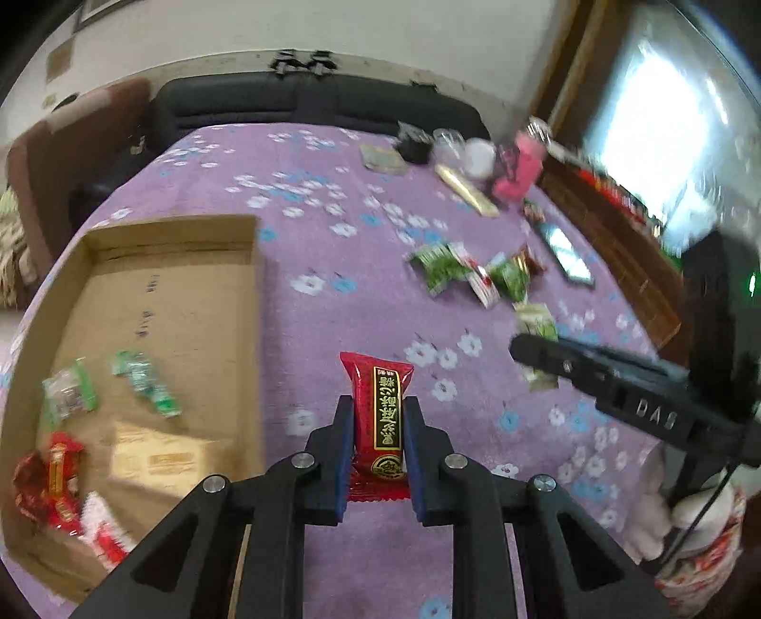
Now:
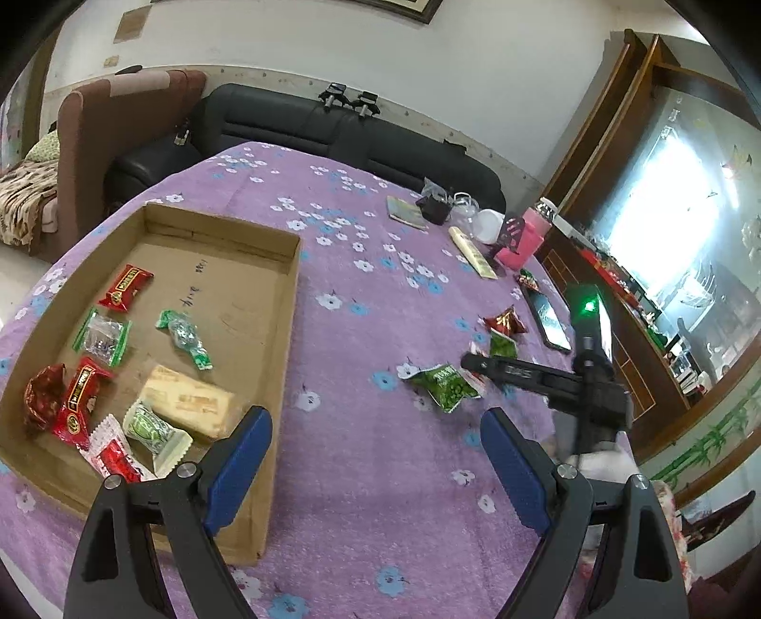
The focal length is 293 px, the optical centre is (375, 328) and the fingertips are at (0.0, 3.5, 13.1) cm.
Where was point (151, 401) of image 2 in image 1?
[124, 471]
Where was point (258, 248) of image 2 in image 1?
[212, 242]
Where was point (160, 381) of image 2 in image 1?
[128, 443]
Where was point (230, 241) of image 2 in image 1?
[181, 243]
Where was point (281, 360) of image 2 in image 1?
[254, 380]
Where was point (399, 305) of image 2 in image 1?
[393, 269]
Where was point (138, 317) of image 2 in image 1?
[98, 366]
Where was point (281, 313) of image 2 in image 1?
[247, 316]
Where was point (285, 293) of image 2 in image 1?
[248, 289]
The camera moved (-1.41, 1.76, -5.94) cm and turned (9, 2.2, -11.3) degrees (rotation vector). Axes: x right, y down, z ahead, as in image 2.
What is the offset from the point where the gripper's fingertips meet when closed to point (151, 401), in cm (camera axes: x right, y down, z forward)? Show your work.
Same point in image 1: (124, 471)
Lens distortion: too large to triangulate
Depth by eye ≈ 14.6 cm
Right of the camera ≈ -14.7 cm
Down from the camera ≈ 4.8 cm
From the fingertips = (right, down, depth) − fingertips = (-14.7, 4.8, 14.6) − (0.0, 3.5, 13.1) = (-14.7, 1.3, 1.5) cm
If I closed now, would that point be between the fingertips? no
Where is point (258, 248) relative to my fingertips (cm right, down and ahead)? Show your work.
Same point in image 1: (212, 242)
Lens distortion: too large to triangulate
Depth by eye ≈ 29.7 cm
Right of the camera ≈ -13.0 cm
Down from the camera ≈ -8.8 cm
From the fingertips = (right, down, depth) − fingertips = (-13.0, -8.8, 29.7) − (0.0, 3.5, 13.1) = (-13.0, -12.3, 16.6) cm
If I closed now, would that point be between the fingertips? no
